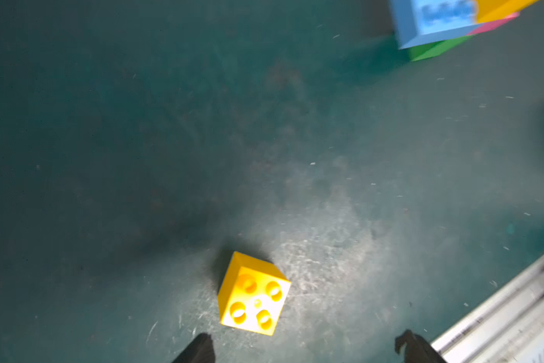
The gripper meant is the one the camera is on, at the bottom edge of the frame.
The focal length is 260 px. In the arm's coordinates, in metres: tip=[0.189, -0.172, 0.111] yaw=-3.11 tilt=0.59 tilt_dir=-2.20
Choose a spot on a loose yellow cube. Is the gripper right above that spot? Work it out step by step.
Loose yellow cube: pixel (254, 294)
Where the gripper would land: (270, 300)
Gap right in the image ≈ -0.009 m
Gap up in the image ≈ 0.004 m
Image right, in the arm's axes = (cos(yaw), sin(yaw)) = (cos(-3.11), sin(-3.11)) = (-1.000, -0.032)
Image up, in the arm's axes = (-sin(yaw), cos(yaw)) = (0.032, -1.000)
Move = gap right * image right + gap up * image up = -0.009 * (-1.000, -0.032) + 0.004 * (0.032, -1.000) = (0.009, -0.004) m
Target = tip + move = (0.189, -0.172) + (0.009, -0.004) = (0.198, -0.176) m
Length of the move = sqrt(0.009^2 + (-0.004)^2) = 0.010 m
Lined up (within 0.02 m)? 0.010 < 0.02, so yes
